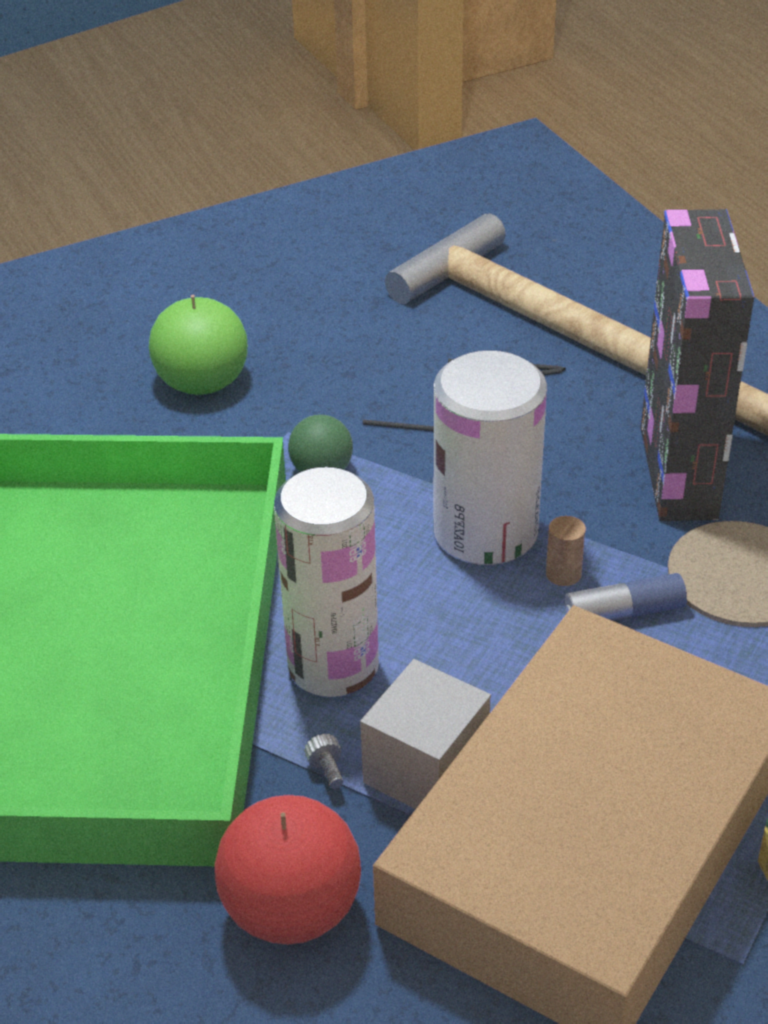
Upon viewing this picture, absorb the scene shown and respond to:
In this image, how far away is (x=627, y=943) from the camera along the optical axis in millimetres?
743

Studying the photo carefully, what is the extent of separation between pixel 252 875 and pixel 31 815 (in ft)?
0.419

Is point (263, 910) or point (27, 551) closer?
point (263, 910)

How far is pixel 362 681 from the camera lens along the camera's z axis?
0.921 meters

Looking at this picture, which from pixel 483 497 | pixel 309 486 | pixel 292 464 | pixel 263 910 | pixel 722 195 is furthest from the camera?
pixel 722 195

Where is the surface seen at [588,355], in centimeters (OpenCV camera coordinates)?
(14.8, -11.3, 116.9)

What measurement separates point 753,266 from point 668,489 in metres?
1.672

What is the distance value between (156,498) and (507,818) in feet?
1.207

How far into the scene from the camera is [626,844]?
784 mm

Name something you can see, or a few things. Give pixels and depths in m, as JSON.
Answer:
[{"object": "can", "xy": [488, 456], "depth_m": 0.942}, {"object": "cylinder", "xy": [565, 550], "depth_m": 0.971}]

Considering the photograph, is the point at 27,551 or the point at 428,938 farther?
the point at 27,551

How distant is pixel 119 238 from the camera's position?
1.298 meters

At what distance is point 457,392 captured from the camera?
93.7cm

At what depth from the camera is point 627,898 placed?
29.95 inches

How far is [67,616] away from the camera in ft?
3.196

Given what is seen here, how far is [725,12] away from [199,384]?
8.202ft

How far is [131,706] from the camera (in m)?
0.919

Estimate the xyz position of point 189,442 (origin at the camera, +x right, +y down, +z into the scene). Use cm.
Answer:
(-12.5, -4.5, 104.0)
